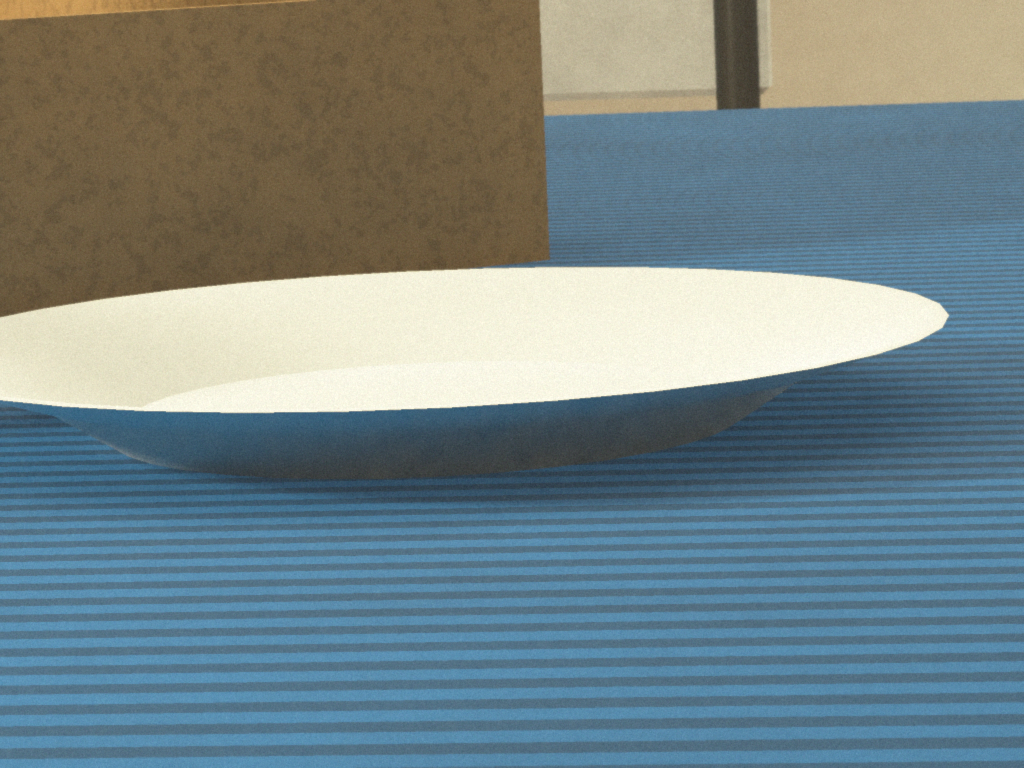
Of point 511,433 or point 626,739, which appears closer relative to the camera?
point 626,739

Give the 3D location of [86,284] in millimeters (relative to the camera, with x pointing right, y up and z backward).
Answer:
(-109, 25, -905)

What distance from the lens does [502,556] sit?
56.0 centimetres

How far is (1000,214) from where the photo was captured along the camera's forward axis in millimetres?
1044

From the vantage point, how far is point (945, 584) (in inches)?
20.65

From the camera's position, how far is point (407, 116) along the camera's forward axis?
94.7 centimetres

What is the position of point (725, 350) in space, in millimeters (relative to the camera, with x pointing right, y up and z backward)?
(44, 7, -725)

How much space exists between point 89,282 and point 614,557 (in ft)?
1.23

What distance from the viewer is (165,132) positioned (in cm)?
91.2

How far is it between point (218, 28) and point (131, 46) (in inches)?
0.99

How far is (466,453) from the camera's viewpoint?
2.058 feet

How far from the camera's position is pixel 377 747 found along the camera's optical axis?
1.448 feet

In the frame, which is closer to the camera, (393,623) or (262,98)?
(393,623)

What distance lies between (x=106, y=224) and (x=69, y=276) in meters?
0.02

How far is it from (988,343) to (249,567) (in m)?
0.26

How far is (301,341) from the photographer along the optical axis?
0.76 meters

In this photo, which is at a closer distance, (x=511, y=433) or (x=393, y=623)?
(x=393, y=623)
